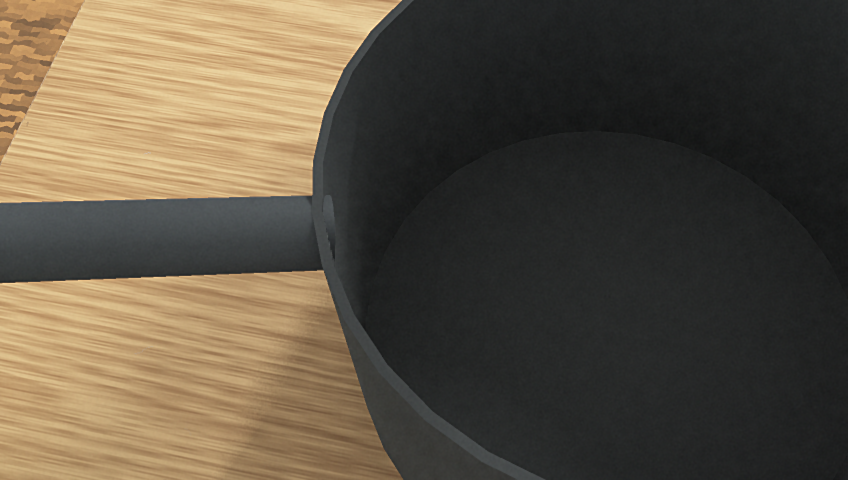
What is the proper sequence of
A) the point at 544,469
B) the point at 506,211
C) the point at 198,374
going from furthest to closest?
the point at 506,211 → the point at 198,374 → the point at 544,469

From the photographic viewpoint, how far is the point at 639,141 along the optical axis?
412 millimetres

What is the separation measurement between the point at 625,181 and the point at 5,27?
123.8cm

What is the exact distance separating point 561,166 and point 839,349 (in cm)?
13.0

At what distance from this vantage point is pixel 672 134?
40.6 cm

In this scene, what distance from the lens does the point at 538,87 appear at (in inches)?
15.17

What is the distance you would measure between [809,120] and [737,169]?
5.1 centimetres

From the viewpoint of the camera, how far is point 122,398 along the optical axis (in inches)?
14.41

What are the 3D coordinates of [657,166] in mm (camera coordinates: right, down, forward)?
(99, -31, 405)

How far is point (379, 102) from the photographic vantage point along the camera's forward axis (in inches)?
12.68

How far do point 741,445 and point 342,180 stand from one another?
0.566 ft

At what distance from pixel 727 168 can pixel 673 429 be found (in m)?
0.119

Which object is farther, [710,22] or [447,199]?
[447,199]

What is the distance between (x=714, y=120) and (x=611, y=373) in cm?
11.3

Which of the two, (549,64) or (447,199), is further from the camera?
(447,199)

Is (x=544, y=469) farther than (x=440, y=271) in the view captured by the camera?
No

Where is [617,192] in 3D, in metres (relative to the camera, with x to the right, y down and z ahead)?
(0.081, -0.020, 0.399)

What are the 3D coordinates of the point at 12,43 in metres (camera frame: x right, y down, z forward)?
(-0.589, -0.281, 1.373)

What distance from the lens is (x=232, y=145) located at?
0.423 m

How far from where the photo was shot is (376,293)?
0.379 metres

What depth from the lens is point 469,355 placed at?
365 millimetres

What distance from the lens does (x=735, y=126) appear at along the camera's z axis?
0.384 m

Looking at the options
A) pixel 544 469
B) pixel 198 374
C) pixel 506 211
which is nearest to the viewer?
pixel 544 469
